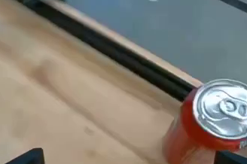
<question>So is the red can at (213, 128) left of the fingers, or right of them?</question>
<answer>right</answer>
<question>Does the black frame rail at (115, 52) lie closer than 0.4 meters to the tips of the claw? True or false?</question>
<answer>true</answer>
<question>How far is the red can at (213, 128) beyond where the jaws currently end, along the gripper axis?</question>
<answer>~76 millimeters</answer>
